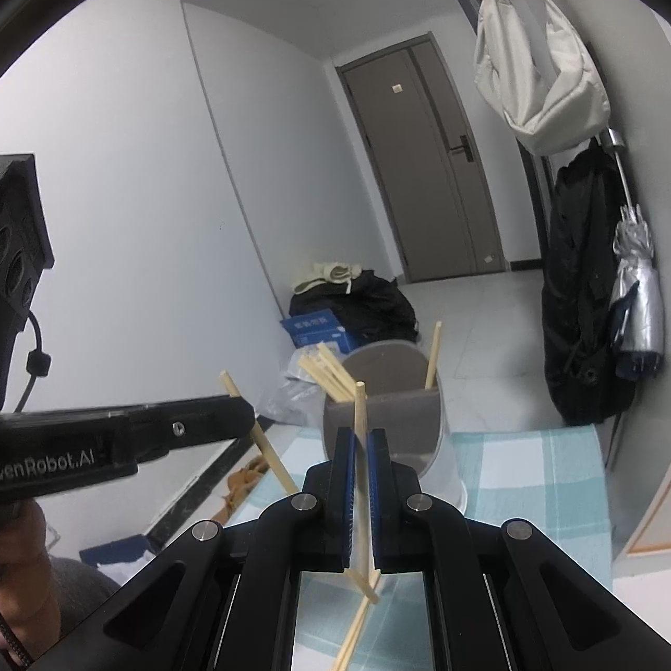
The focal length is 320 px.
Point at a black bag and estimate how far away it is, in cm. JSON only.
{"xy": [375, 311], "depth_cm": 140.8}
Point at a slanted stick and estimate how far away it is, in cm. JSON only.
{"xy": [433, 351], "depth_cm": 25.7}
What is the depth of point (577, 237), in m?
0.34
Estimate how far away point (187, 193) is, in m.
1.02
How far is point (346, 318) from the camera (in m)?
1.37
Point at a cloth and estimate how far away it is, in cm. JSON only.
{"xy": [540, 476], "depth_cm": 29.5}
